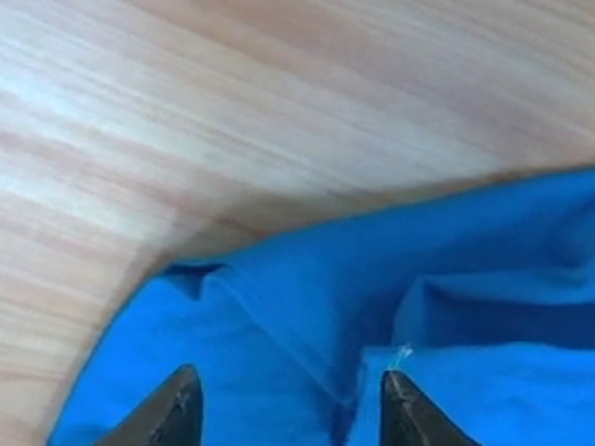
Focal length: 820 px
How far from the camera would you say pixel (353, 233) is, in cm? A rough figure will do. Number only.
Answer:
24
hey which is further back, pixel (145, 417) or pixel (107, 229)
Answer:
pixel (107, 229)
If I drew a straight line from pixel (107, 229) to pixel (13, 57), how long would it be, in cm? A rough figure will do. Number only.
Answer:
6
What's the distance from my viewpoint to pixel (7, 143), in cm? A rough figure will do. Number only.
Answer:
23
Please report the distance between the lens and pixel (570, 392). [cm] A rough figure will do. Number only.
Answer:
24
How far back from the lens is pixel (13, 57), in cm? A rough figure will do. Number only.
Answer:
22
